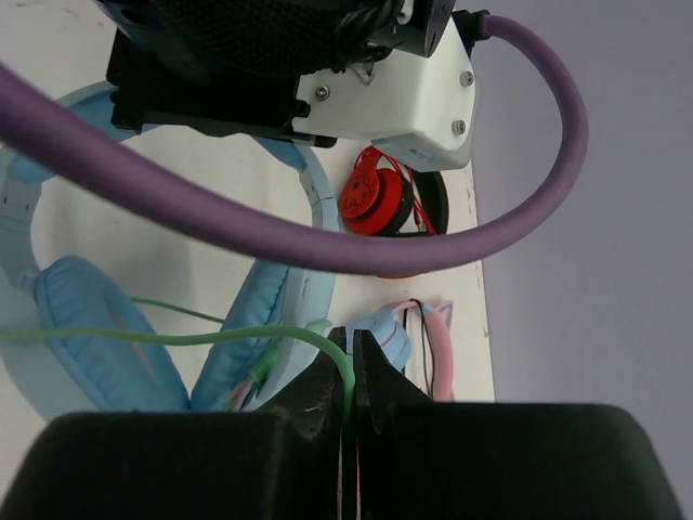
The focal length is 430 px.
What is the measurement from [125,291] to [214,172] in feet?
0.468

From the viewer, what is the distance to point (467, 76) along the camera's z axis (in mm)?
162

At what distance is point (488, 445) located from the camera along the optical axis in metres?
0.037

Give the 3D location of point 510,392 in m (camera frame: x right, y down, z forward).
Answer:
(0.261, 0.213, 0.697)

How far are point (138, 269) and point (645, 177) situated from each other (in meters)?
0.583

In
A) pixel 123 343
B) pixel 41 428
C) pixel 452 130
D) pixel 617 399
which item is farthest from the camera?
pixel 617 399

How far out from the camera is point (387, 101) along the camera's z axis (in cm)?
14.8

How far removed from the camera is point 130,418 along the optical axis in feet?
0.126

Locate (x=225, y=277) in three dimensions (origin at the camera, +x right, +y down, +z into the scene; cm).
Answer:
(-12.8, 1.5, 43.1)

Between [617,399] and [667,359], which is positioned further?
[617,399]

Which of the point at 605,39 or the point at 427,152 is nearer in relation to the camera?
the point at 427,152

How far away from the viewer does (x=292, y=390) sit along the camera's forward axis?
0.299 ft

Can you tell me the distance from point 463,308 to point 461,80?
0.547 meters

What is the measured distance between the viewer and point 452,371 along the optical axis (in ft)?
1.988

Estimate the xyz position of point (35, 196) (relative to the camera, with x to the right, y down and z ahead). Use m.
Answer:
(-0.169, -0.035, 0.224)

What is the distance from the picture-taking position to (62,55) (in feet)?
1.148

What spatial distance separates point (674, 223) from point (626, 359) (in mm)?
185

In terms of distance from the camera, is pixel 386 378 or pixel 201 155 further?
pixel 201 155

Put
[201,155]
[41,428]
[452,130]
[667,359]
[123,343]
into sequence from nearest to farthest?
[452,130] < [123,343] < [41,428] < [201,155] < [667,359]

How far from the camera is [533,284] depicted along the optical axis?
0.647 meters

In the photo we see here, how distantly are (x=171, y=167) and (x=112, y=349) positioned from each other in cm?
23.6

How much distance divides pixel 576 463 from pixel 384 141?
135mm

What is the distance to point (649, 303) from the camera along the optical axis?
53.3 centimetres
